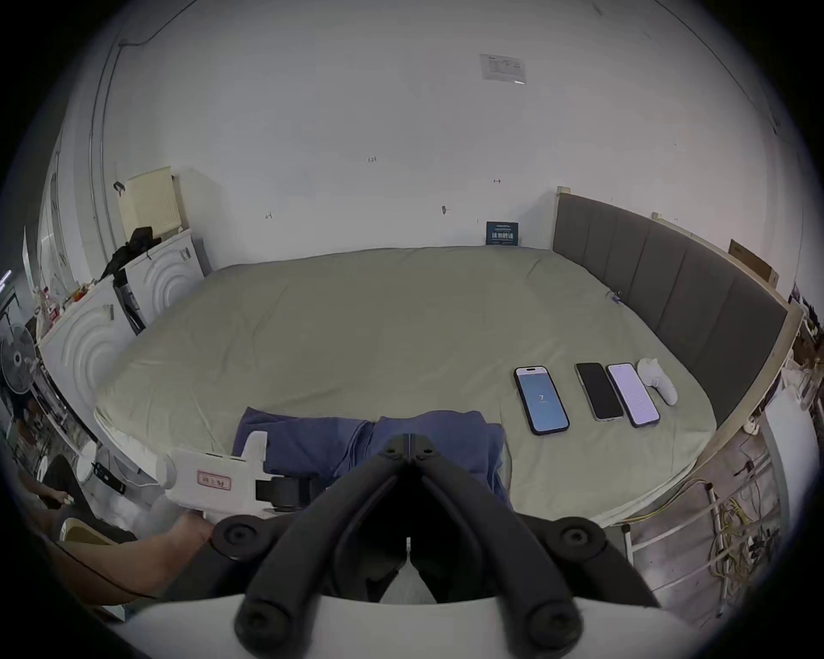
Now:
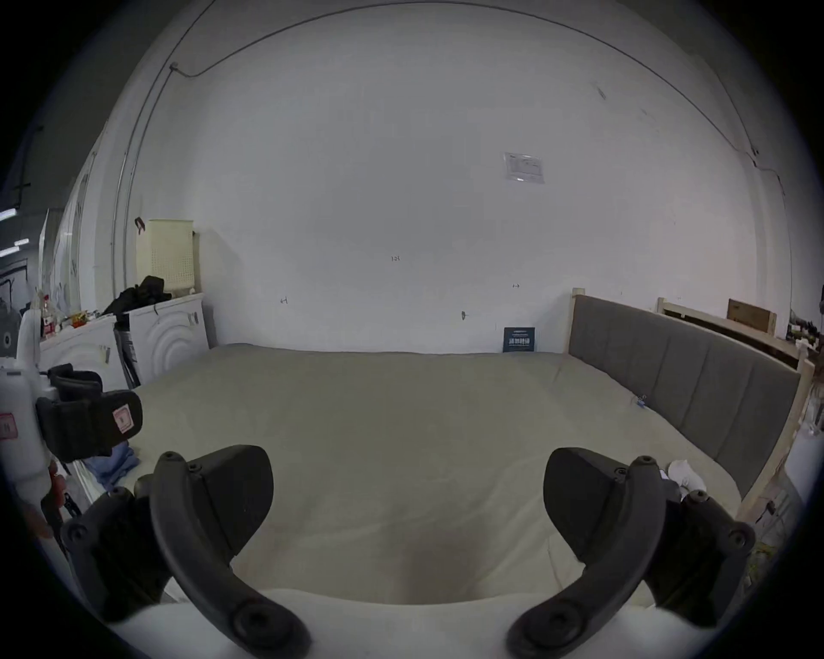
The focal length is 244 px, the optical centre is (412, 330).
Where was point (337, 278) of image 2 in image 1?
[317, 185]
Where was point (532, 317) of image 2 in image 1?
[515, 212]
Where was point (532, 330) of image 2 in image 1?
[515, 225]
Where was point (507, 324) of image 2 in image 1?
[489, 219]
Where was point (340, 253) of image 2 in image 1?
[317, 161]
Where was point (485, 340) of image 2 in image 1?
[467, 234]
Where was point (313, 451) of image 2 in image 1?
[296, 334]
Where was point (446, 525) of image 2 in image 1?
[404, 383]
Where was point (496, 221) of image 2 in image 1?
[474, 118]
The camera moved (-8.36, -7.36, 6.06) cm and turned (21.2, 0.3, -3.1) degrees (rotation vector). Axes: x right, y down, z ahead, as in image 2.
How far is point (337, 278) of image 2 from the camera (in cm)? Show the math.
In image 1: (317, 185)
Lens distortion: too large to triangulate
Estimated depth ~ 120.1 cm
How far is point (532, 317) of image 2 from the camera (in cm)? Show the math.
In image 1: (515, 212)
Lens distortion: too large to triangulate
Estimated depth ~ 119.3 cm
